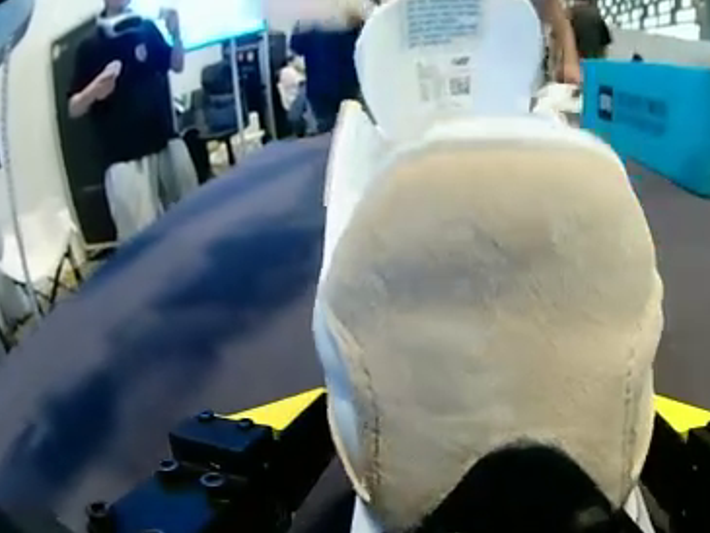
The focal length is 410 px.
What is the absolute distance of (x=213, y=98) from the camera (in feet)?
11.56

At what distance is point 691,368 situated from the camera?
0.14 metres

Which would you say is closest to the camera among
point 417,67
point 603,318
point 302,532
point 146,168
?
point 603,318

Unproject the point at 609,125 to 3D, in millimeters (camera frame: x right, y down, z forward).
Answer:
(364, -212, 491)

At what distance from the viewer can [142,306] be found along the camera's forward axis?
11.40 inches

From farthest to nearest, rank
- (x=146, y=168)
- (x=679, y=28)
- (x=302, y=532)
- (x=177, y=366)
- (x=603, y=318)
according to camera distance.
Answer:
(x=679, y=28) > (x=146, y=168) > (x=177, y=366) > (x=302, y=532) > (x=603, y=318)

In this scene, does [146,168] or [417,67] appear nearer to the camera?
[417,67]

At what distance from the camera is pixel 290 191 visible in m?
0.50

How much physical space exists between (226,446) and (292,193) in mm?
435

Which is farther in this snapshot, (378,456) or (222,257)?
(222,257)

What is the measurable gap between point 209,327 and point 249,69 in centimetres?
471.3

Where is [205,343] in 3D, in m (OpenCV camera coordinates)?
(-0.093, 0.045, 0.234)

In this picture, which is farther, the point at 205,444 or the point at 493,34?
the point at 493,34

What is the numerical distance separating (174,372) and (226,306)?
0.220 feet

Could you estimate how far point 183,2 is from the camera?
1697mm

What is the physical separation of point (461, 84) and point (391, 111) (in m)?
0.03

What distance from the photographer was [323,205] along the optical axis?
42.8cm

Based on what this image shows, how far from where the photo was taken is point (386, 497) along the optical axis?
0.07 meters

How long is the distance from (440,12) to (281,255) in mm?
230

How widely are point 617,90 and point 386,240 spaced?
576 millimetres

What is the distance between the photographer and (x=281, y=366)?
0.669 ft

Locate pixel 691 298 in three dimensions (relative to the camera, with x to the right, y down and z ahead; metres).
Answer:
(0.191, 0.022, 0.178)

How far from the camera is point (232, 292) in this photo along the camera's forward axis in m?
0.28
